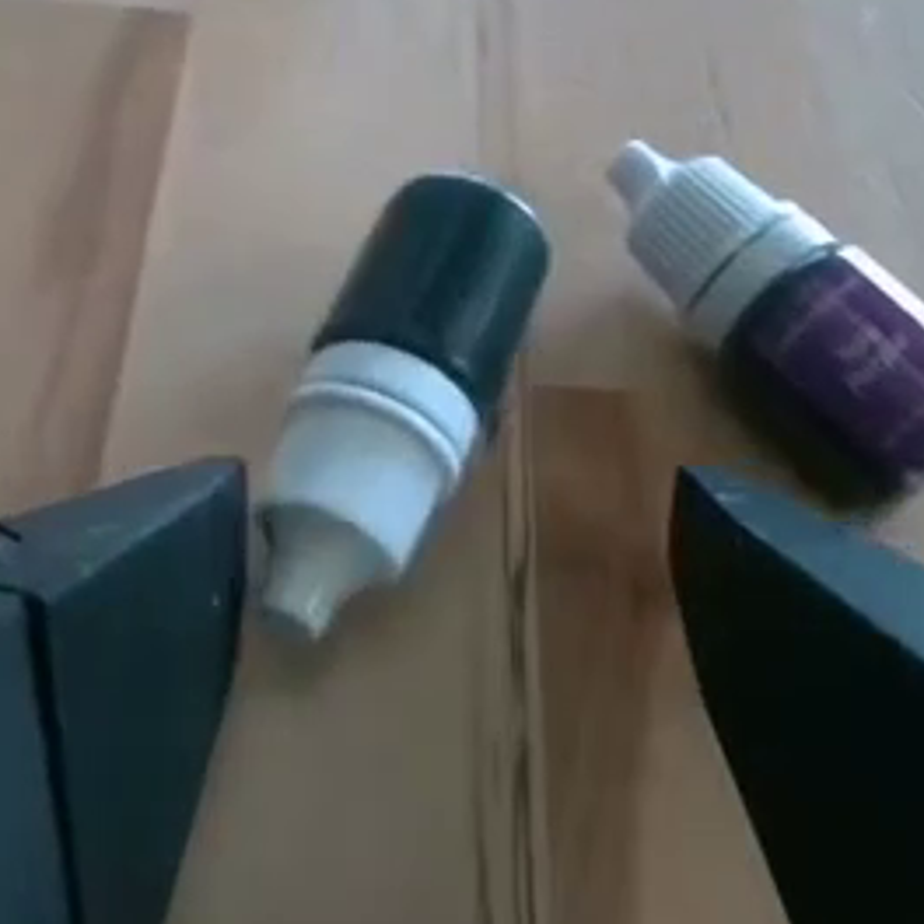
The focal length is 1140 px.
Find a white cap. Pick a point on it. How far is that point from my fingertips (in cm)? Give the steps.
Where the fingertips would meet: at (474, 511), depth ≈ 10.9 cm
White cap: at (383, 421), depth ≈ 10.6 cm
Ahead = object depth - fingertip depth = 10.6 - 10.9 = -0.3 cm
Right of the fingertips ≈ -0.9 cm
Down from the fingertips ≈ -0.9 cm
Distance = sqrt(ahead^2 + right^2 + down^2) = sqrt((-0.3)^2 + (-0.9)^2 + (-0.9)^2) = 1.3 cm
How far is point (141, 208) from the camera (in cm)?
13.7
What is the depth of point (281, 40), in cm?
15.7
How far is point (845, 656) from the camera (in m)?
0.075
